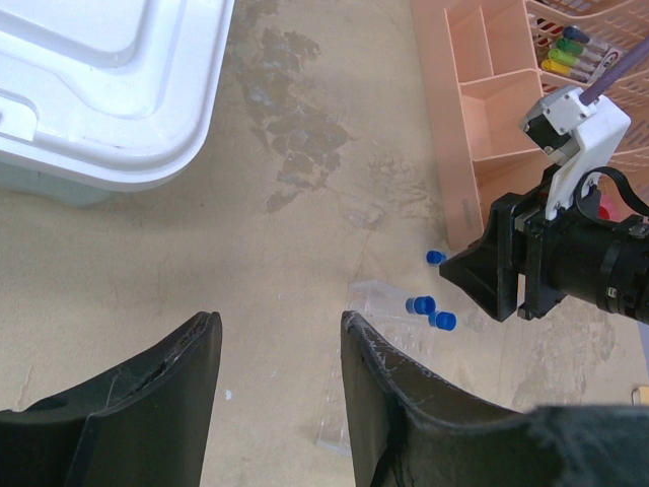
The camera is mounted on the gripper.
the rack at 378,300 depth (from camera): 39.1 centimeters
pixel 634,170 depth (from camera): 57.9 centimeters
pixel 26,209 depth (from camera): 25.3 centimeters
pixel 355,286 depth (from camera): 37.9 centimeters
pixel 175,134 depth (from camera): 15.4 centimeters
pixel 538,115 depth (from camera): 27.3 centimeters
